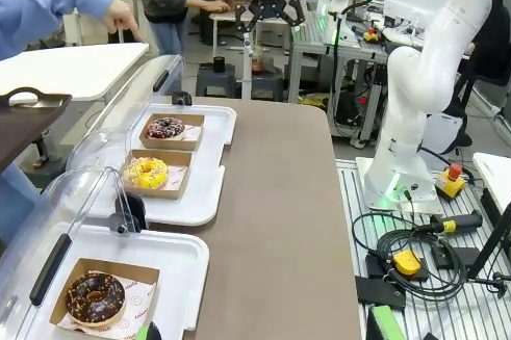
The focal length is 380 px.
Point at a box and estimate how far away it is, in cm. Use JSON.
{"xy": [196, 121], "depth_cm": 95.7}
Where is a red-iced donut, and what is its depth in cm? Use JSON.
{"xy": [163, 128], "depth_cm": 88.4}
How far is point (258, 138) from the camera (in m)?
0.928
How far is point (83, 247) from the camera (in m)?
0.631
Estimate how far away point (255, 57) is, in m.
2.424
